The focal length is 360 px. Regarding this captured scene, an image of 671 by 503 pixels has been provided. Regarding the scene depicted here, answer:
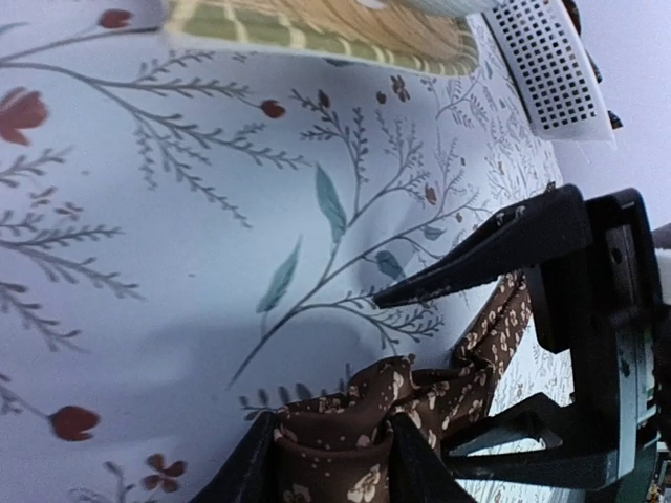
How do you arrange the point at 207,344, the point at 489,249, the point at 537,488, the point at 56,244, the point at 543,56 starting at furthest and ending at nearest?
1. the point at 543,56
2. the point at 537,488
3. the point at 489,249
4. the point at 207,344
5. the point at 56,244

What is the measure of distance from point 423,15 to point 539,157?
31.6cm

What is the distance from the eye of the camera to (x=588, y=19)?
0.444 meters

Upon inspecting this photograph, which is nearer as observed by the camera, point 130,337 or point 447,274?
point 130,337

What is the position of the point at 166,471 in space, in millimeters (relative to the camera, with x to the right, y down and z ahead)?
(-43, 58, 73)

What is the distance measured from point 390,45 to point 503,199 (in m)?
0.177

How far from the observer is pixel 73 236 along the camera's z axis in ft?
0.226

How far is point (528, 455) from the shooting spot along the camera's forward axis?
0.346 feet

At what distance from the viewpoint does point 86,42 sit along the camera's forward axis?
7.3 centimetres

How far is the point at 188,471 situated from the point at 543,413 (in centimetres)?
14.6

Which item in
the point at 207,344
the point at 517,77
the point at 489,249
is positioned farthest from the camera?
the point at 517,77

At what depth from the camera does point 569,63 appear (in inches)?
12.57

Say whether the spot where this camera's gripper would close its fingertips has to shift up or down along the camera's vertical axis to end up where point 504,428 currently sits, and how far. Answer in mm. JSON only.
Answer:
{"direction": "down", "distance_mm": 31}

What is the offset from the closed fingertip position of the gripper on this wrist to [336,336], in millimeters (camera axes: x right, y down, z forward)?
(1, -21, 26)

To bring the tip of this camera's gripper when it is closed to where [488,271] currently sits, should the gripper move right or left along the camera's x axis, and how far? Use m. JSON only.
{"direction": "right", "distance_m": 0.052}

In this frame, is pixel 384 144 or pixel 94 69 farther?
pixel 384 144

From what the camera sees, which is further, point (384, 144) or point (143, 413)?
point (384, 144)

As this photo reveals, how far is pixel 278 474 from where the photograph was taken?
7.5 cm

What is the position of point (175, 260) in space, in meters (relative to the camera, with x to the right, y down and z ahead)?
(-0.040, 0.004, 0.087)

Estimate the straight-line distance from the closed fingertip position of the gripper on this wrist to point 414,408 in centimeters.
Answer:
2.6

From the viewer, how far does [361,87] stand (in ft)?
0.505

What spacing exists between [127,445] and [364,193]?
12.0 centimetres

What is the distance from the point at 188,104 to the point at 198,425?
0.297ft

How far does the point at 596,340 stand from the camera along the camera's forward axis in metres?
0.105

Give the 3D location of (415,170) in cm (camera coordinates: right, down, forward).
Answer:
(4.2, -3.8, 17.3)

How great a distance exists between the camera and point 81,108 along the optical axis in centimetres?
7.2

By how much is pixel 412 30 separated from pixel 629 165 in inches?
23.29
